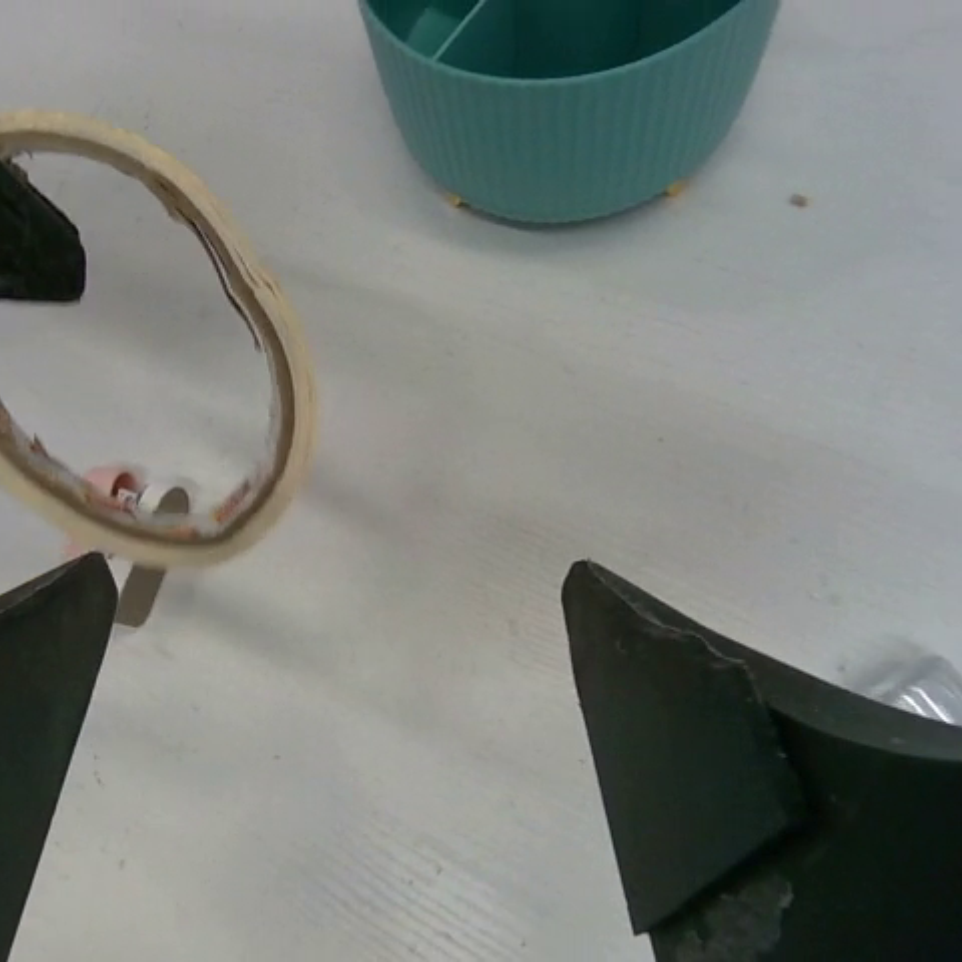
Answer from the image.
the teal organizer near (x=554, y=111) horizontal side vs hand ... right
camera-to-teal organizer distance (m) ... 0.25
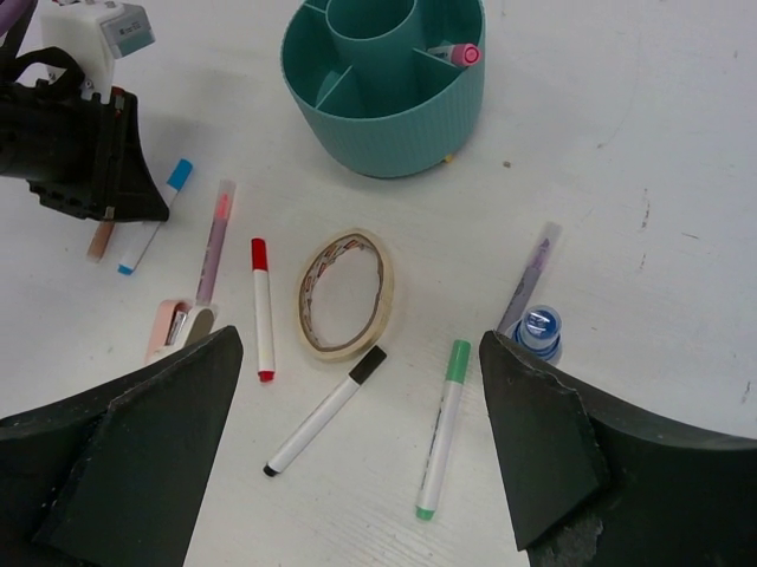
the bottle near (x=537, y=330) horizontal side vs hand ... right
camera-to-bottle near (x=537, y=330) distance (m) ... 0.21
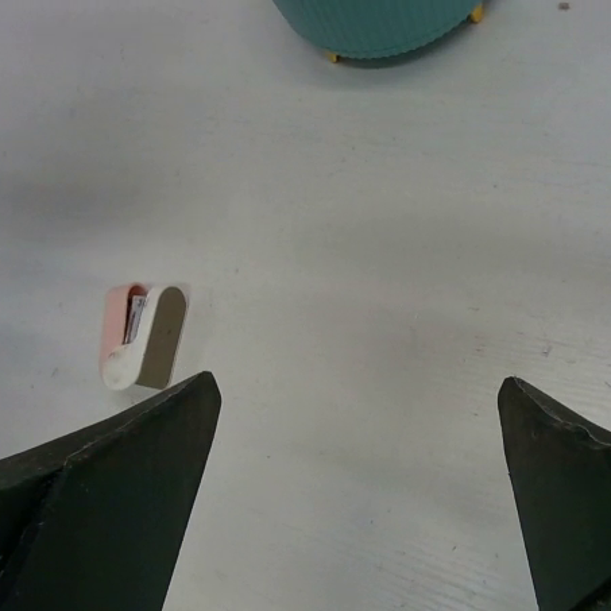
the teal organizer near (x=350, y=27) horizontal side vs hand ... left
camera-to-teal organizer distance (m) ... 0.28
